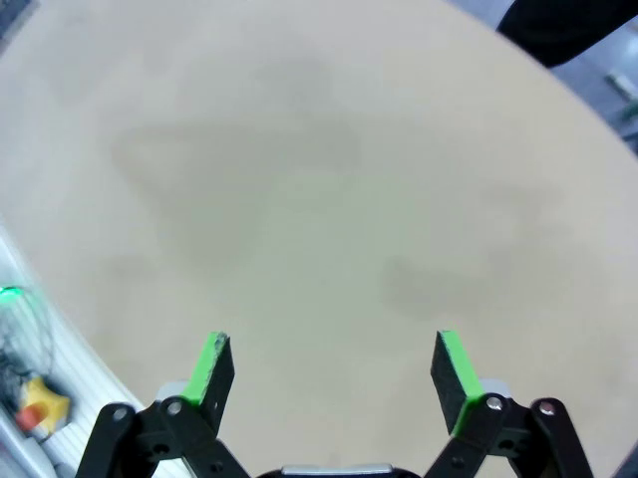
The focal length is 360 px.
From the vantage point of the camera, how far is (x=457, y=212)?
33.7 cm

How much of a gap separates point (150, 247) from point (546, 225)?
0.428 m

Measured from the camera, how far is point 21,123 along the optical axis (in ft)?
1.365

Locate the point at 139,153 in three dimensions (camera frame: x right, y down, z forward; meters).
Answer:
(-0.214, -0.108, 0.380)

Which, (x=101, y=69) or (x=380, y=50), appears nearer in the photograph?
(x=380, y=50)

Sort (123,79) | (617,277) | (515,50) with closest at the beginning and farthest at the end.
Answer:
(617,277), (515,50), (123,79)

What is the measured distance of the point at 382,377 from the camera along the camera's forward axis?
333mm

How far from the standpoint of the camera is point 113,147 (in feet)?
1.264

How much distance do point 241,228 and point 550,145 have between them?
0.347m

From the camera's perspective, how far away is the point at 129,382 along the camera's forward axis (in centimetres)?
36.3

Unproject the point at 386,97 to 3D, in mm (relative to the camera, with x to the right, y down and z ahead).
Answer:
(69, -156, 353)

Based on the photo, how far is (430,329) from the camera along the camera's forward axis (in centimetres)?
33.1

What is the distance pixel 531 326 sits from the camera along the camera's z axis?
0.318 metres

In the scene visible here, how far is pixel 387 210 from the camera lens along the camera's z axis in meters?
0.344

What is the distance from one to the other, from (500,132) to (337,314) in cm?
25.6

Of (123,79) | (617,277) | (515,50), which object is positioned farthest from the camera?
(123,79)

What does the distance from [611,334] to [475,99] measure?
30.8 centimetres

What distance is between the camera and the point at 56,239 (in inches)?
15.29

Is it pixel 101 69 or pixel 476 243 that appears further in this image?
pixel 101 69

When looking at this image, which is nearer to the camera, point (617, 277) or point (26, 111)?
point (617, 277)

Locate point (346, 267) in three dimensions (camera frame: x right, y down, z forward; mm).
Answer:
(25, 21, 345)

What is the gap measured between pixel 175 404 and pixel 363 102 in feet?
1.116

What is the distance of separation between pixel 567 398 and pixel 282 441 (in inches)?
12.42
